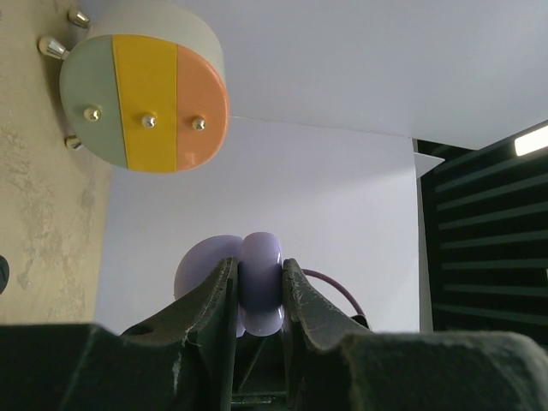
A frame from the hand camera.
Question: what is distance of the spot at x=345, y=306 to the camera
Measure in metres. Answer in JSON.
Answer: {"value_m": 0.974}

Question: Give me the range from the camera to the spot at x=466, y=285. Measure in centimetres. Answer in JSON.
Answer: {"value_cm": 229.7}

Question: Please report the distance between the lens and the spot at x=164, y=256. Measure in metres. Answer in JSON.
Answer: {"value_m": 0.841}

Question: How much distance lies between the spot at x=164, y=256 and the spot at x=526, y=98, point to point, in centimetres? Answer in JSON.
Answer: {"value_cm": 104.5}

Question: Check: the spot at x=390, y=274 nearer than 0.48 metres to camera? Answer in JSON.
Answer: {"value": false}

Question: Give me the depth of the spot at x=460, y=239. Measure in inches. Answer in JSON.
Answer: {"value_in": 93.7}

